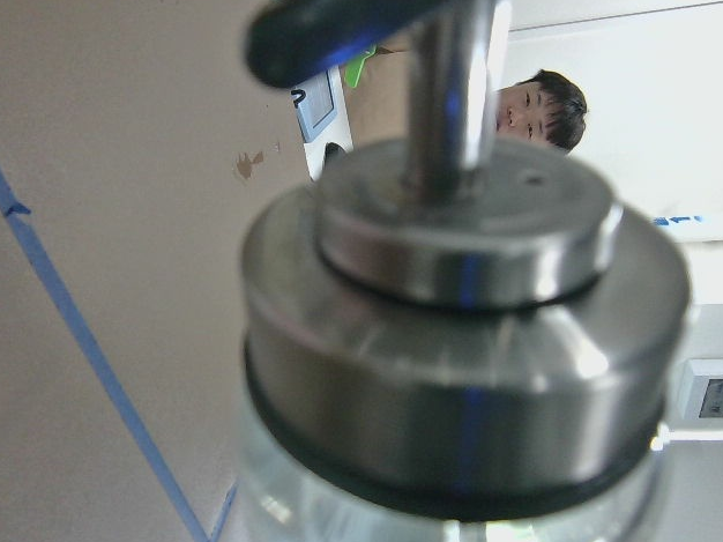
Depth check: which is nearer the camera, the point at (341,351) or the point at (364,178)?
point at (341,351)

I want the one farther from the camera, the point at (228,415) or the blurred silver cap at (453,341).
point at (228,415)

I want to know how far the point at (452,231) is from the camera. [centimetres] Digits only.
21.0

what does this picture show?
a close-up of a clear container with a shiny silver top, with a brown taped surface and a person's face in the background.

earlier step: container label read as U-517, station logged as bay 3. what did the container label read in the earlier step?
the container label read U-517.

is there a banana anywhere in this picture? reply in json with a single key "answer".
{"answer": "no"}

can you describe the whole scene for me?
a blurry silver metal lid with a post and a dark handle sits on a clear container, right up close to the camera. behind it there's a brown surface with strips of blue tape, and a person with dark hair is partly visible near the top. the right side shows white surfaces and part of a pale device or panel.

